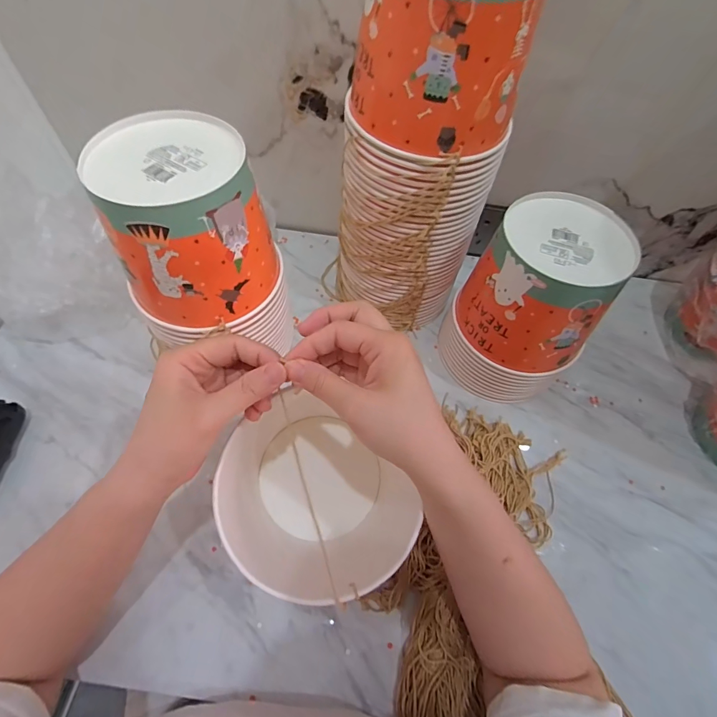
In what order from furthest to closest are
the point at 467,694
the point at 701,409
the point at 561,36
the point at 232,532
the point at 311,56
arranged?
the point at 701,409 > the point at 311,56 > the point at 561,36 > the point at 467,694 > the point at 232,532

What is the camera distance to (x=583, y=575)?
43.0cm

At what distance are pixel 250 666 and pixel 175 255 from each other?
0.38 metres

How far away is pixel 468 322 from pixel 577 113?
10.60 inches

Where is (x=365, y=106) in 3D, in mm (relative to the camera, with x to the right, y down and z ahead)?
(6, -223, 354)

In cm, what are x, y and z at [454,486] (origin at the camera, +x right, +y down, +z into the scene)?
(6.2, 8.3, 25.8)

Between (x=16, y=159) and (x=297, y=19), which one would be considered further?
(x=16, y=159)

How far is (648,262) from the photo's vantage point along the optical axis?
0.64 meters

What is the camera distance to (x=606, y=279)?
0.36 m

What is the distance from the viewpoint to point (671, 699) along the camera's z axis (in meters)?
0.37

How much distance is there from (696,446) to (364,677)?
47.4 centimetres

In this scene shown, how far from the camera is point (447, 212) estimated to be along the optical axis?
15.80 inches

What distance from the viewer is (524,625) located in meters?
0.29

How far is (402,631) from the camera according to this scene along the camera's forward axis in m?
0.39

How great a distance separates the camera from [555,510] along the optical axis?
0.46 metres

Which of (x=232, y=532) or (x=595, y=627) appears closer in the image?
(x=232, y=532)

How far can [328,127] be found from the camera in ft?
1.69

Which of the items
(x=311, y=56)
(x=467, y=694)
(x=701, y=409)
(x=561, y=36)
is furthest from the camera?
(x=701, y=409)

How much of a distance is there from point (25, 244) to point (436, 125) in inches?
21.02

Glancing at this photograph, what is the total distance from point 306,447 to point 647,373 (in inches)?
18.68

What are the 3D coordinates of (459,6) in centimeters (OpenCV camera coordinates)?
(6.8, -23.9, 27.2)

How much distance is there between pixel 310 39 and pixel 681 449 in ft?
2.14
